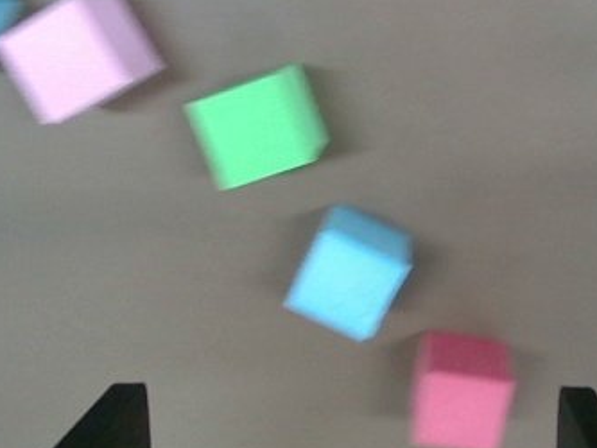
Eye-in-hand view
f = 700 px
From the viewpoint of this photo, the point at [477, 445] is 50 cm away.
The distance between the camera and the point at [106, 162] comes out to 54 cm.
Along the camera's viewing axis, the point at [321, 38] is 48 cm out.
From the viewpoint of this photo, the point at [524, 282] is 51 cm away.
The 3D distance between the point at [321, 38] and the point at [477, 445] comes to 31 cm.
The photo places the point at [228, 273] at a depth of 55 cm.
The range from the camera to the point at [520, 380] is 54 cm.
